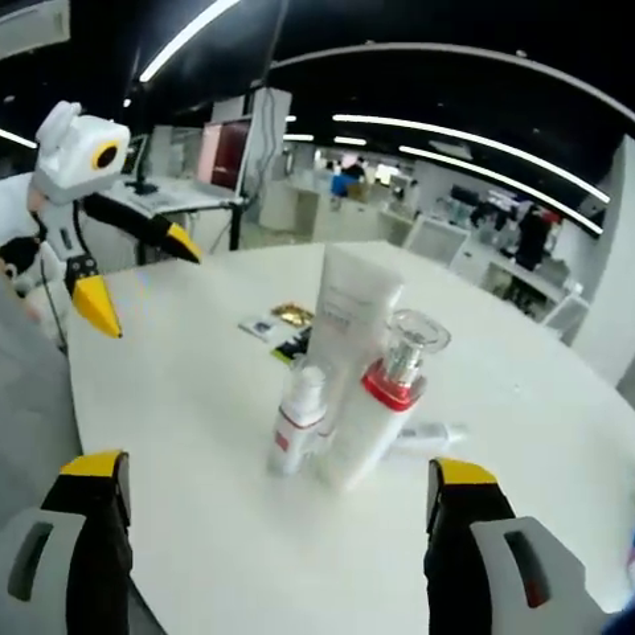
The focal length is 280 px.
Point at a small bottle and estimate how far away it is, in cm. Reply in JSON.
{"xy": [302, 413], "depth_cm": 18.3}
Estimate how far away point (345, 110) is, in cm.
371.1
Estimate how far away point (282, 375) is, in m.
0.35
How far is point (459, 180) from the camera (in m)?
3.62
